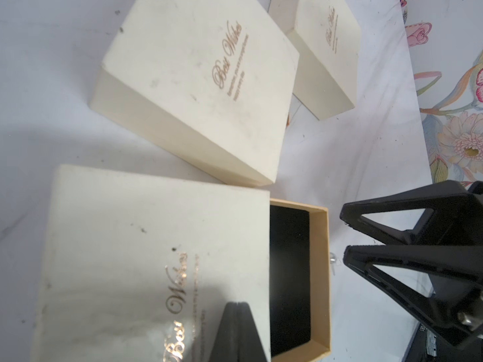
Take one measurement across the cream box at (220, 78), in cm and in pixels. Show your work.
True size ~ 9.0 cm
Edge pixels: (121, 25), (287, 115)
Size in pixels = sqrt((287 - 121)**2 + (115 - 25)**2) = 189 px
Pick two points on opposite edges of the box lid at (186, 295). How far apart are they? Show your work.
True size ~ 8.6 cm
Edge pixels: (42, 278), (268, 306)
Size in pixels = sqrt((268 - 42)**2 + (306 - 278)**2) = 228 px
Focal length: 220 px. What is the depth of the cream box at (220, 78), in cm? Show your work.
Depth = focal length * true size / size in pixels = 220 * 9.0 / 189 = 10.5 cm
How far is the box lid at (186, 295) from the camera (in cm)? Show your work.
Depth = focal length * true size / size in pixels = 220 * 8.6 / 228 = 8.3 cm
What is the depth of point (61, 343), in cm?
6.1
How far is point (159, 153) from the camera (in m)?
0.12
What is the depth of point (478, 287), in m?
0.11
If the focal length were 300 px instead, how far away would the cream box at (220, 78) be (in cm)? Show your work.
Depth = focal length * true size / size in pixels = 300 * 9.0 / 189 = 14.3 cm
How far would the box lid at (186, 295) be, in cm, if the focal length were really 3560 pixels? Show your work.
Depth = focal length * true size / size in pixels = 3560 * 8.6 / 228 = 134.3 cm
